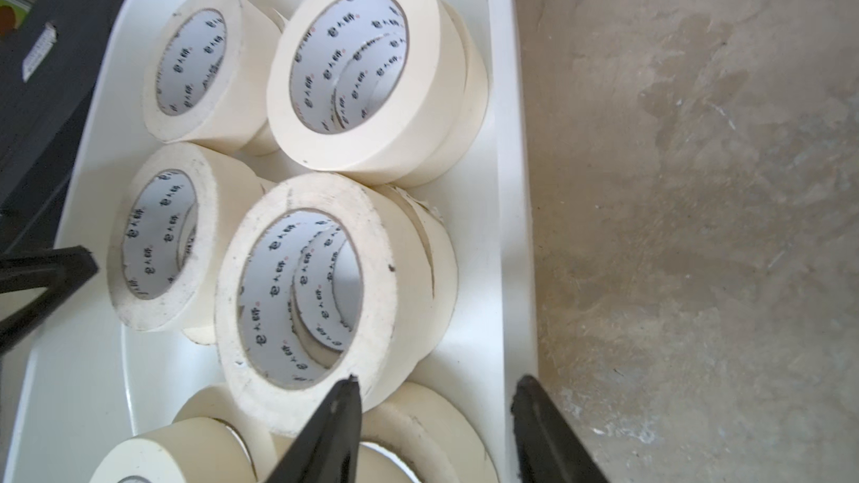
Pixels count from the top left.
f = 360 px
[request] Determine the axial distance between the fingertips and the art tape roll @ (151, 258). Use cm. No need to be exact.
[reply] 14 cm
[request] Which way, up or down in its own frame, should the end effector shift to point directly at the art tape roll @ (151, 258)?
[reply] down
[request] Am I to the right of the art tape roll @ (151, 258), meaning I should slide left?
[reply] yep
